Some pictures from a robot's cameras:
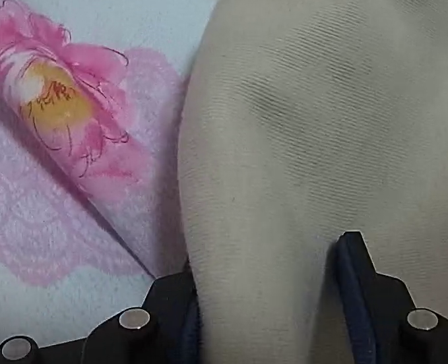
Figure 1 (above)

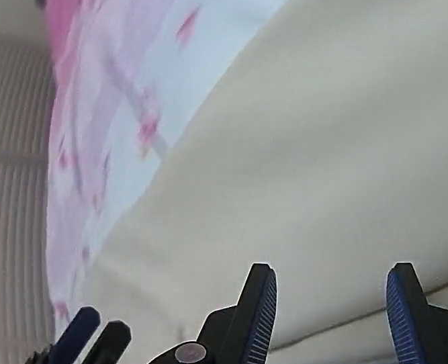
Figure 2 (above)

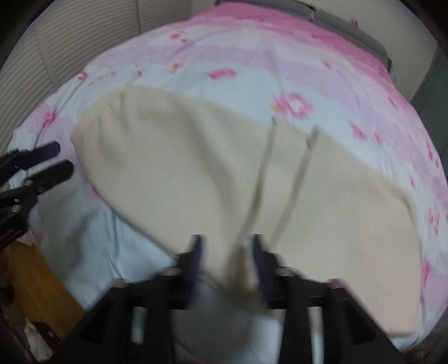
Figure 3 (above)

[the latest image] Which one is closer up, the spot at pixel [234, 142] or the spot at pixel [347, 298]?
The spot at pixel [347, 298]
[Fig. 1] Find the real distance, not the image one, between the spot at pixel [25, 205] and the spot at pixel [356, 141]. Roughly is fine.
11 centimetres
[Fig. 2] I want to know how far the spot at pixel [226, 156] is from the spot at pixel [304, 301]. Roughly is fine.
13 centimetres
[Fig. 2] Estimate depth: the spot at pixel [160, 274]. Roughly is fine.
40 centimetres
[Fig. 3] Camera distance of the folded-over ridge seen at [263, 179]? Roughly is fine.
20 centimetres
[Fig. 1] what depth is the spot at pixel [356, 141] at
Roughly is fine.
12 centimetres
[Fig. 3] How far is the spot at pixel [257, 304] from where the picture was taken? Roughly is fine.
14 centimetres
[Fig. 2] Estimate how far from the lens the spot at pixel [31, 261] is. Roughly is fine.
164 centimetres
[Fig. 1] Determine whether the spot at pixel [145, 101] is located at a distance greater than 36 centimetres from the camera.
Nope
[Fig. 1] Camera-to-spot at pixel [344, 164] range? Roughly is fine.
12 centimetres
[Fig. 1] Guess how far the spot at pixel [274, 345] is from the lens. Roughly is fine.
9 centimetres
